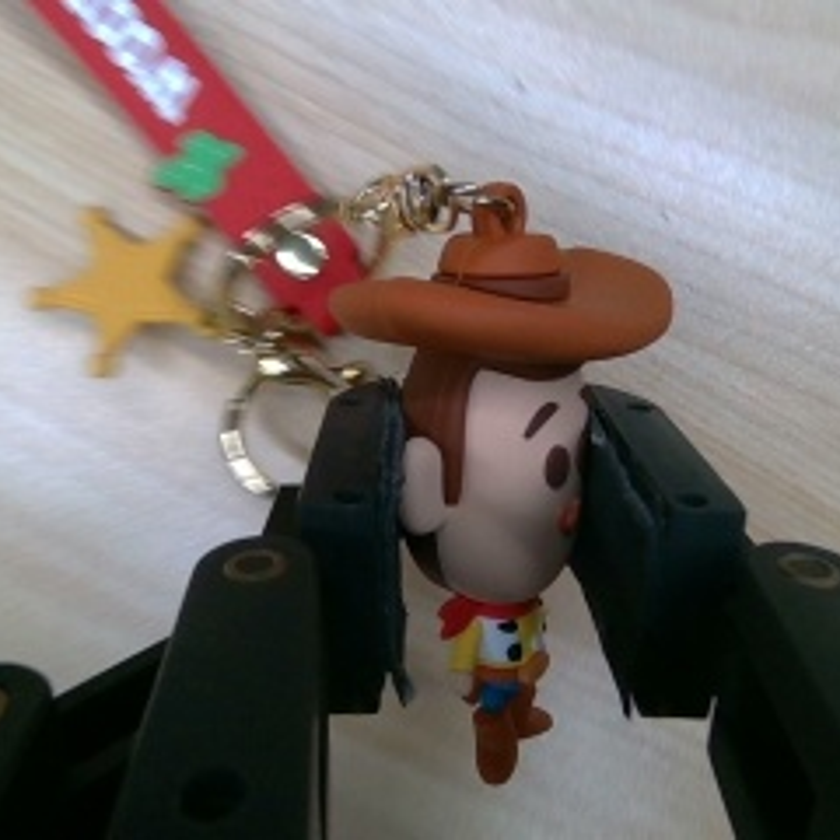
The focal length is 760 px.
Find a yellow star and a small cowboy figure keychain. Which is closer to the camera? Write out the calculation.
Yellow star: pixel (124, 292), depth ≈ 12.2 cm
Small cowboy figure keychain: pixel (526, 306), depth ≈ 8.3 cm
Depths: 8.3 < 12.2
Closer to the camera: small cowboy figure keychain
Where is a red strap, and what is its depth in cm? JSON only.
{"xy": [124, 36], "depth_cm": 11.9}
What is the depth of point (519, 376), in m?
0.091
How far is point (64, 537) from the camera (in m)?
0.133
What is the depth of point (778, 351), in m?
0.135
